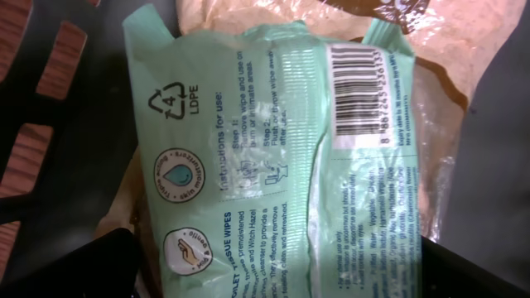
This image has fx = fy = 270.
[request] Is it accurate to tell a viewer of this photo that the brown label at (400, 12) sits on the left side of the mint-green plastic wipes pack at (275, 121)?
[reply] no
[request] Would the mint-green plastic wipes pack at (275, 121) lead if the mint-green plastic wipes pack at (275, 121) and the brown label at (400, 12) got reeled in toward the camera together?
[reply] yes
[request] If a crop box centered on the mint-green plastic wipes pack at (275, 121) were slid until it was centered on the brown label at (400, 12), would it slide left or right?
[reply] right
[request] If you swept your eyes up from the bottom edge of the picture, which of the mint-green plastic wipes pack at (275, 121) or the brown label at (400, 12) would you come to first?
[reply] the mint-green plastic wipes pack
